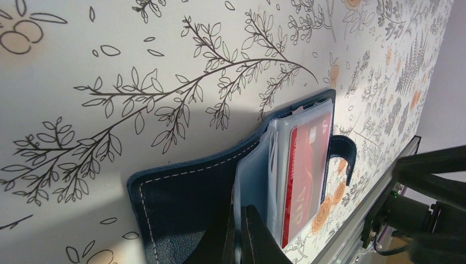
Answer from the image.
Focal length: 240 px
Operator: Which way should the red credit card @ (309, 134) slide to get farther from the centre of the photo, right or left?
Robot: right
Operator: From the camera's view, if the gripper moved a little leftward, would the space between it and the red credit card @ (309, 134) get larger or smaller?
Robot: larger
